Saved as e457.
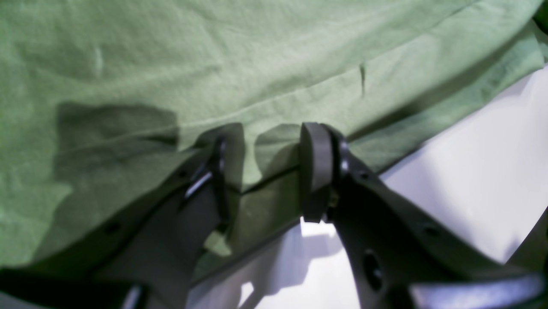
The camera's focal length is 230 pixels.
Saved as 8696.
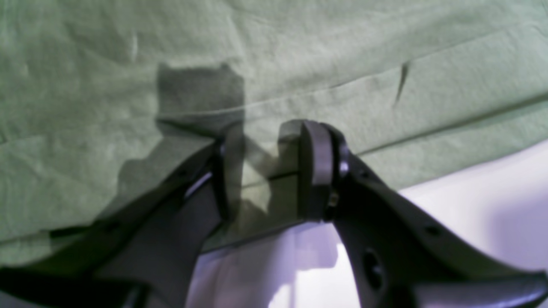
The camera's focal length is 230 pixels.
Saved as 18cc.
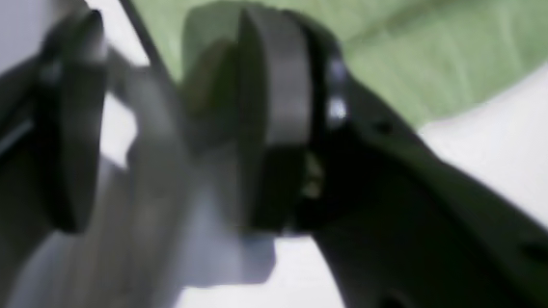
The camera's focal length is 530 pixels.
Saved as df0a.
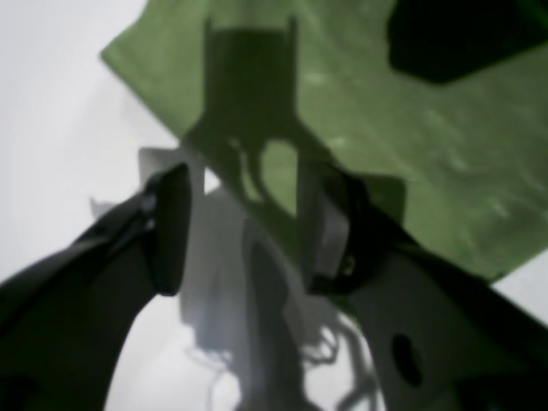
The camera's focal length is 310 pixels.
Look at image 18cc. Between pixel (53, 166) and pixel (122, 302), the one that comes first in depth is pixel (53, 166).
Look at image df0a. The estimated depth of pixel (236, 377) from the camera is 18.5 centimeters.
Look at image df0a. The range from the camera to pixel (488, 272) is 14.0 centimeters.
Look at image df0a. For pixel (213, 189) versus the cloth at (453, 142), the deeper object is pixel (213, 189).
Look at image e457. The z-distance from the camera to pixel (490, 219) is 16.6 centimeters.
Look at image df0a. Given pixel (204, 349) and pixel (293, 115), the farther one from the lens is pixel (204, 349).
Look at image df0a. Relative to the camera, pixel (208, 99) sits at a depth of 15.1 centimeters.
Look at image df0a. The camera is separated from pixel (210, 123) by 15.3 centimeters.
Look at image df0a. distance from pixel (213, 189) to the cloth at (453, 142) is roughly 11.2 centimeters
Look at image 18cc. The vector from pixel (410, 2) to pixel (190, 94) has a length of 6.6 centimeters.
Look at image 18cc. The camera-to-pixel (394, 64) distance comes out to 15.2 centimeters.
